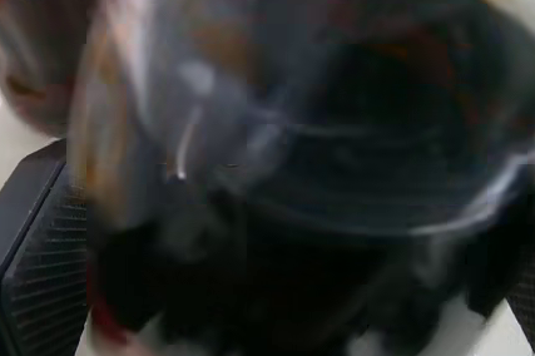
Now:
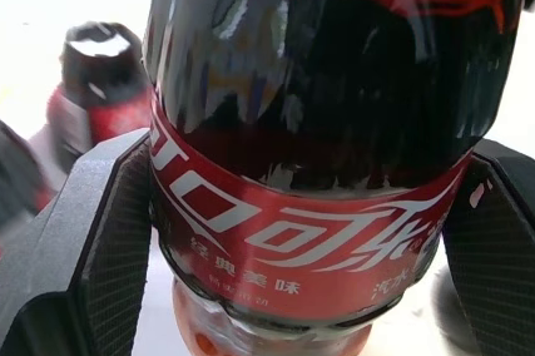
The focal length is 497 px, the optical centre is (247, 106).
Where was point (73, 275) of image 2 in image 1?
on the gripper
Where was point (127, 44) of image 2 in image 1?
out of view
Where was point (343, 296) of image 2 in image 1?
out of view
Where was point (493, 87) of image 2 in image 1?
on the gripper
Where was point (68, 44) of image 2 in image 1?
out of view
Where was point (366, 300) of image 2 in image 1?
out of view
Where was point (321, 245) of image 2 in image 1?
out of view
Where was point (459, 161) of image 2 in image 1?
on the gripper
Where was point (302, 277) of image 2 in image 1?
out of view
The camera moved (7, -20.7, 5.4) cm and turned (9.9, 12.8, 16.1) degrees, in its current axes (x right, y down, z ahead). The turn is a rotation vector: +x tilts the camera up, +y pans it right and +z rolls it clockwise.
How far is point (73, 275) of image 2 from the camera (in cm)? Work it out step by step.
Match in image 1: it moves with the camera, so can't triangulate
Depth by eye ≈ 6.0 cm
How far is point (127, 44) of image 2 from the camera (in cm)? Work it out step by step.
Match in image 1: out of view, so can't triangulate
Depth by eye ≈ 23.5 cm
